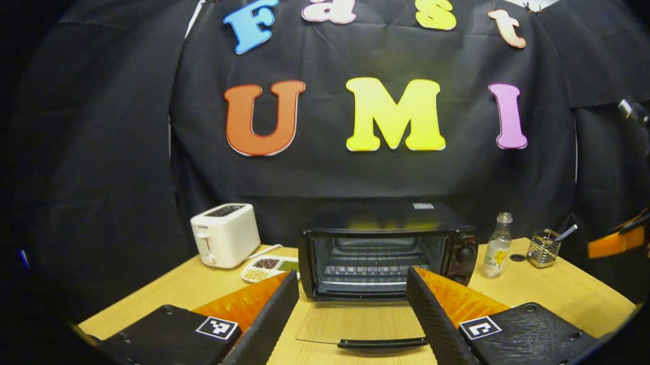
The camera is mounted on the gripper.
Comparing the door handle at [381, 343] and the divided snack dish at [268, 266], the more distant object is the divided snack dish.
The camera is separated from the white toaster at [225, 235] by 54.6 centimeters.
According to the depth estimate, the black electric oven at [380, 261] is 53.7 centimeters from the camera.
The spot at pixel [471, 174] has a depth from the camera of 66.5 centimeters.
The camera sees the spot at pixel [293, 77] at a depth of 74.8 centimeters.
